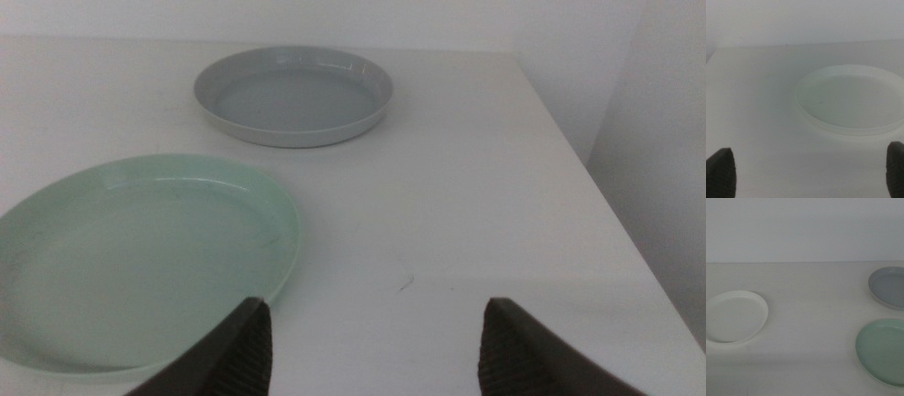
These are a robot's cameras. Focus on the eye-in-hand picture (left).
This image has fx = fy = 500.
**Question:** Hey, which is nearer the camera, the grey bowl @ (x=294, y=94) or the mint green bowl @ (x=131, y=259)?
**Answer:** the mint green bowl

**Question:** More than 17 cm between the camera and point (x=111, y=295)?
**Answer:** yes

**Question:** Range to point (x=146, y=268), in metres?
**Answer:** 0.303 m

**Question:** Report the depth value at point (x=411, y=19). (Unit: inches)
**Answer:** 23.1 in

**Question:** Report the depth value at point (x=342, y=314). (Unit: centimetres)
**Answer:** 28.0 cm

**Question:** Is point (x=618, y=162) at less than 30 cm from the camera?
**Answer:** no

